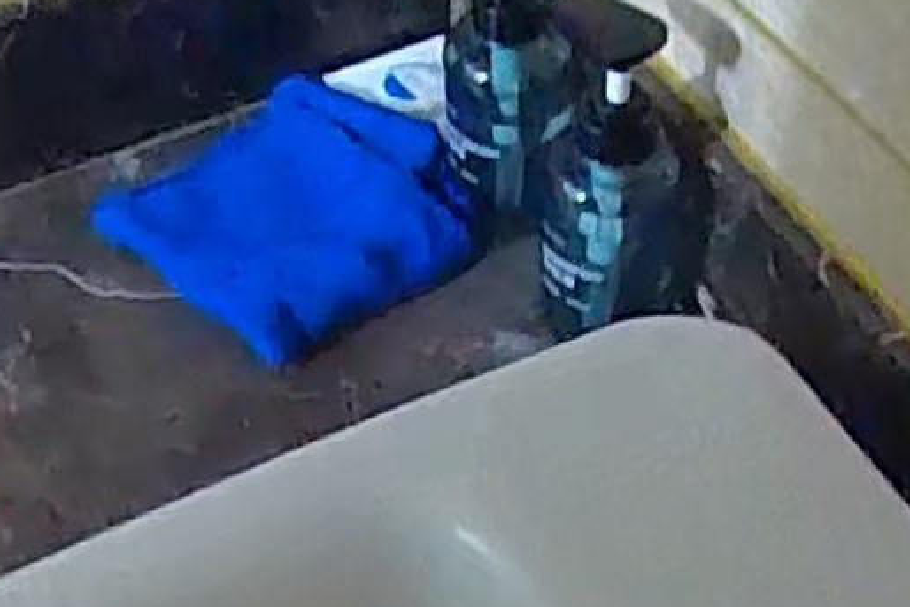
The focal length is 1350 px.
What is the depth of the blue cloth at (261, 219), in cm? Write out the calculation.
Opposite edges: (174, 293), (436, 126)
Physical size ≈ 15.7 cm
Apparent size = √((436 - 174)² + (293 - 126)²) = 311 px
Depth = focal length · physical size / apparent size = 1350 · 15.7 / 311 = 68.2 cm
